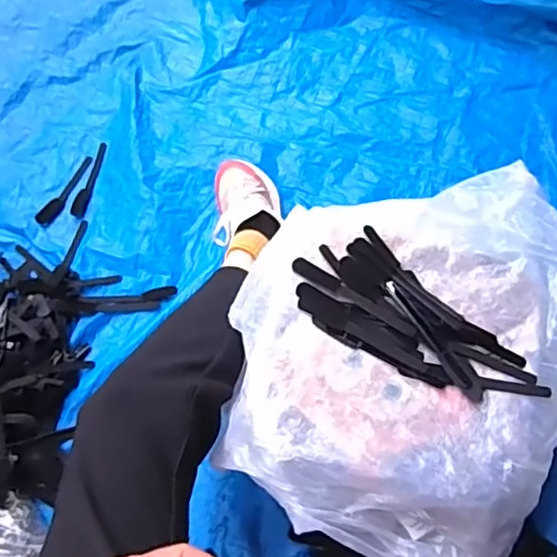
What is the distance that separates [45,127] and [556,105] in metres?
0.891

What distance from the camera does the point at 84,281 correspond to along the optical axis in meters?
0.924

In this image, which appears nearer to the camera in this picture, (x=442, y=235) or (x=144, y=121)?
(x=442, y=235)

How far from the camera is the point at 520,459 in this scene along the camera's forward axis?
0.543 metres

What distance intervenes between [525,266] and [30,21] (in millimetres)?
1044

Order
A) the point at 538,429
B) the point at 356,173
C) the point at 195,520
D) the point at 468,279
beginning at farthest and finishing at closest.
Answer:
the point at 356,173 → the point at 195,520 → the point at 468,279 → the point at 538,429

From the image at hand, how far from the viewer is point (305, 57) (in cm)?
108.9

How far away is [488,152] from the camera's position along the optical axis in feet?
3.236

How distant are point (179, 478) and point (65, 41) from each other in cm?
91.5

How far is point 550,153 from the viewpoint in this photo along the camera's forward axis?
3.200ft

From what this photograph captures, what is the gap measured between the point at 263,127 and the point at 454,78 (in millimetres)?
354

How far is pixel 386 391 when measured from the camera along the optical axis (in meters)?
0.582

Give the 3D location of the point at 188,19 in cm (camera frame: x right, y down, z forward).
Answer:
(-17.0, -49.6, 116.1)

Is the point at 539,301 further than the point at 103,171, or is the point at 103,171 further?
the point at 103,171

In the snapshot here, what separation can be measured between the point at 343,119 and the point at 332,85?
7.9 centimetres

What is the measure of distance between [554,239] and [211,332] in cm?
38.7

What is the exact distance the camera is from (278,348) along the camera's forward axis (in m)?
0.602

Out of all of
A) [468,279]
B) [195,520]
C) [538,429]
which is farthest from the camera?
[195,520]

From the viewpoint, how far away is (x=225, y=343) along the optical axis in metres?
0.667

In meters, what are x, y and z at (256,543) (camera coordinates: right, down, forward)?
(-0.028, 0.335, 0.759)

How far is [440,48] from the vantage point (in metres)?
1.089

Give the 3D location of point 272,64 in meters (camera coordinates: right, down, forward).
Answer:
(-0.010, -0.383, 1.077)

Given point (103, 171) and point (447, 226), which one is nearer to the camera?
point (447, 226)
